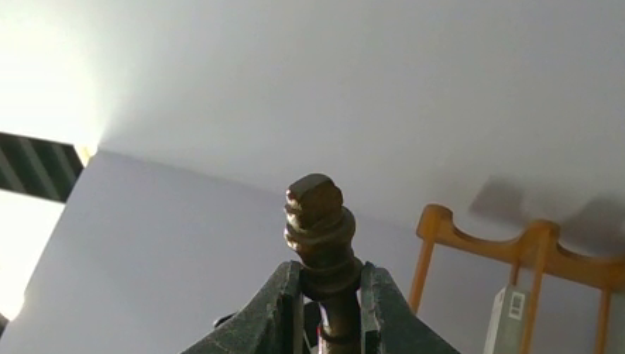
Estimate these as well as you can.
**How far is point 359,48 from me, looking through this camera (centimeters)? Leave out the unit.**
67.3

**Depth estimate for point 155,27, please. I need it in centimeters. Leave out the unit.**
76.2

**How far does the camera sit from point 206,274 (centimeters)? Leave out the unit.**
94.5

